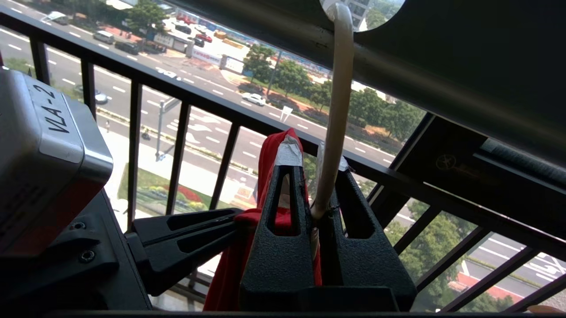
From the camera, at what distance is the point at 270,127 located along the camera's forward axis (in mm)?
538

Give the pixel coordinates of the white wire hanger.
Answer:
(333, 133)
